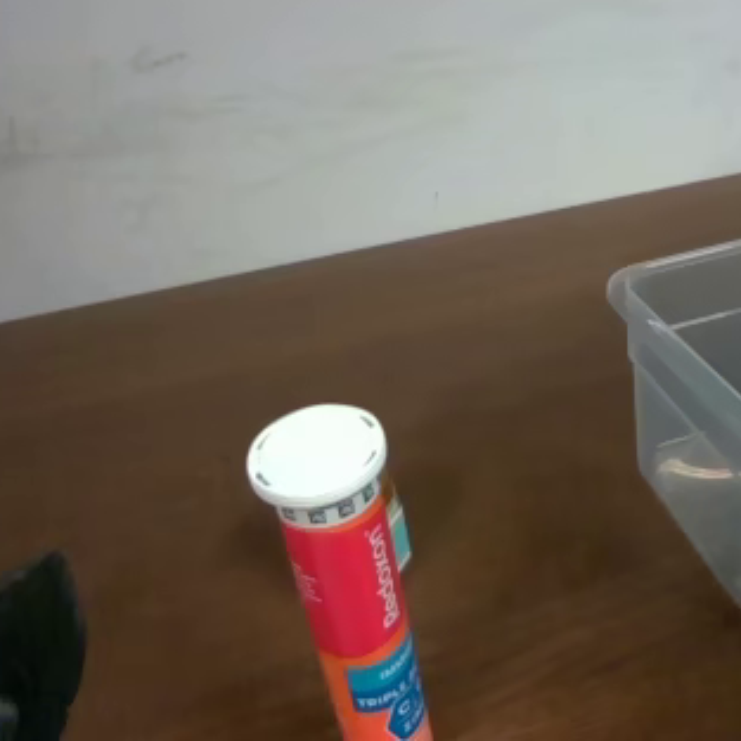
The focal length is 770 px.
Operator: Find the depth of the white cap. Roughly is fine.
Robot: In this image, the depth of the white cap is roughly 183 millimeters.
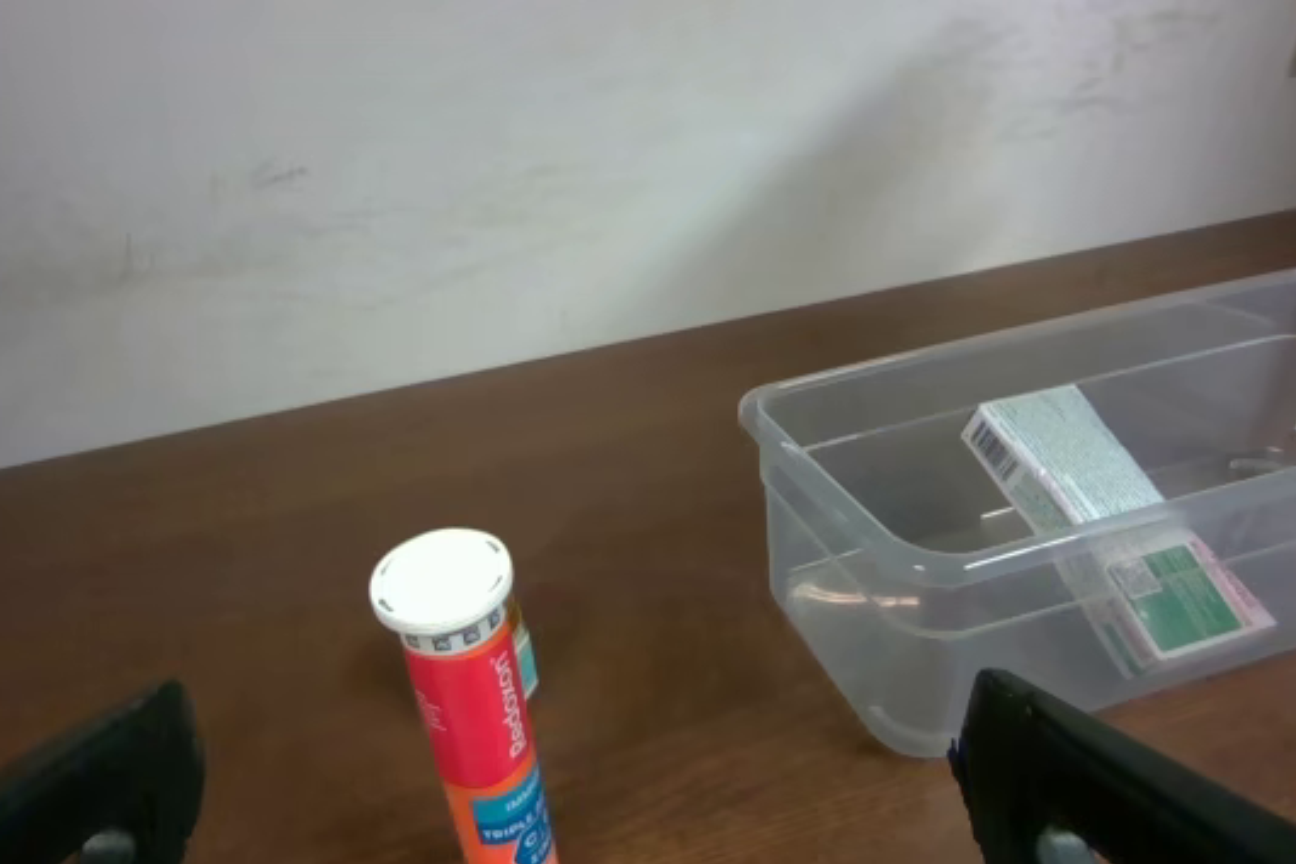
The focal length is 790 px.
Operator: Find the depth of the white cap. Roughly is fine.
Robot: In this image, the depth of the white cap is roughly 183 millimeters.
